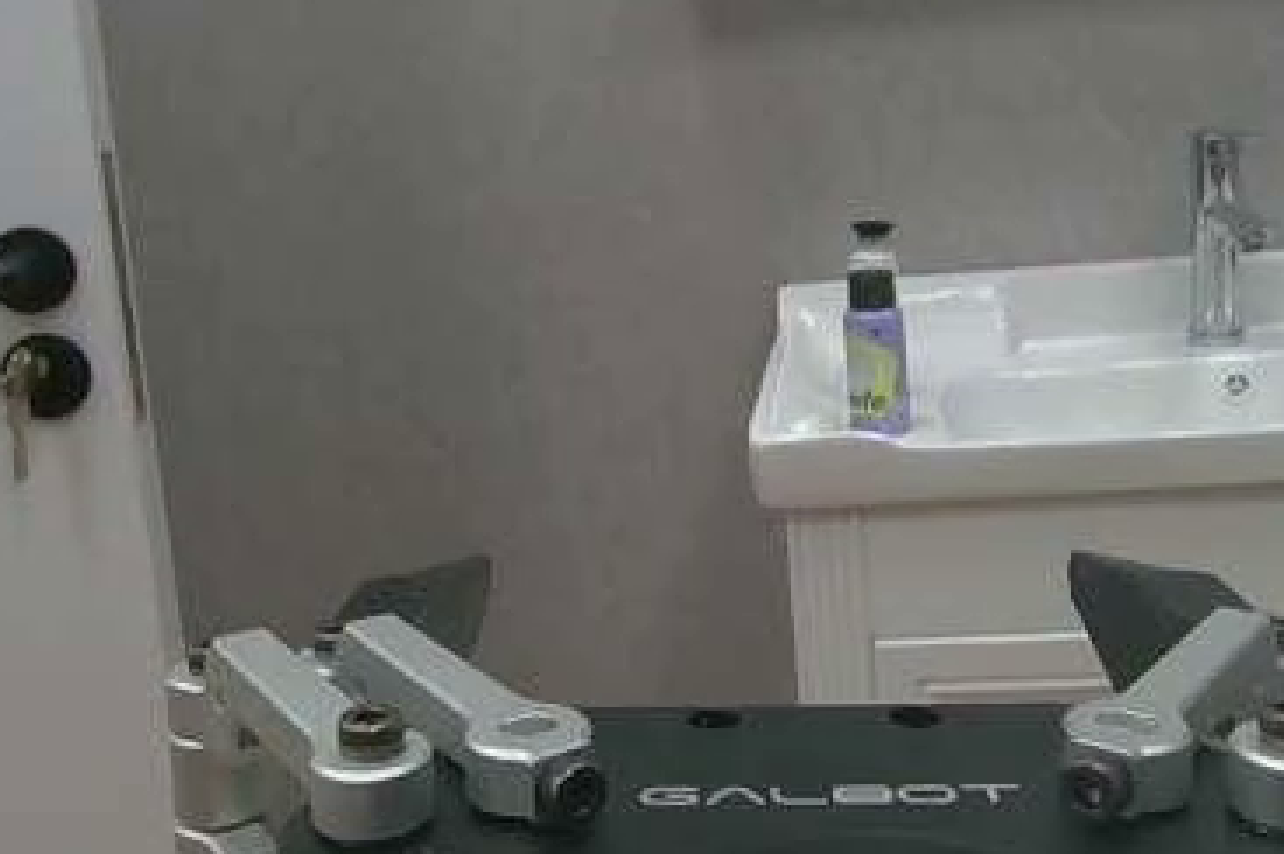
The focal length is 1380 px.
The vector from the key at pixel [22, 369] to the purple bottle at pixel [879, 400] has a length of 0.568 m.
